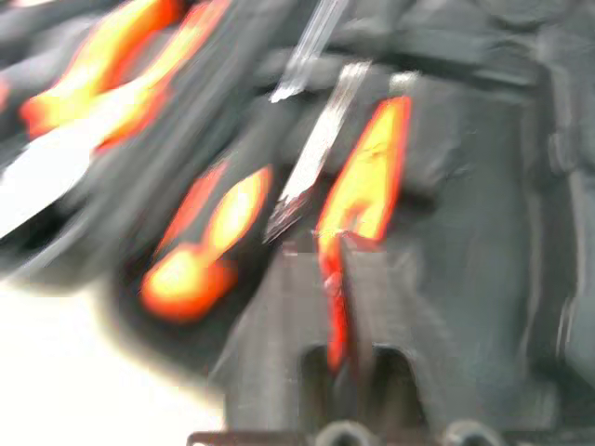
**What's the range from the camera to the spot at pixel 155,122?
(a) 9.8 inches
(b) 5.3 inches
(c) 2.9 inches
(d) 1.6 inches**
b

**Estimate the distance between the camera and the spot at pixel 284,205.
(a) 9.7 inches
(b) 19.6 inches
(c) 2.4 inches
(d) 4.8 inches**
d

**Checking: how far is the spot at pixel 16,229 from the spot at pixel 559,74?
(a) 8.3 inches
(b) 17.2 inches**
a

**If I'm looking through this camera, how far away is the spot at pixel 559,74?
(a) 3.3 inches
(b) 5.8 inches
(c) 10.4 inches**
b

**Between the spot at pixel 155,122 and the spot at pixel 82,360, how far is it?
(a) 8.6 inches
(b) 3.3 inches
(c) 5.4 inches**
b

